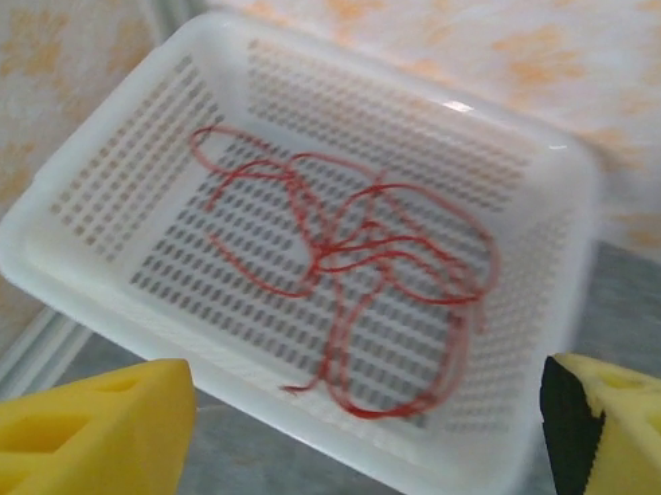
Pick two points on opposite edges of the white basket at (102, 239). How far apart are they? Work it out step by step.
Real size ~ 34.8 cm
Edge pixels: (86, 122), (559, 349)
Size in pixels = sqrt((559 - 86)**2 + (349 - 122)**2) = 525 px
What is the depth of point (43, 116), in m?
0.378
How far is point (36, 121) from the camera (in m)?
0.375
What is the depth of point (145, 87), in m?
0.401
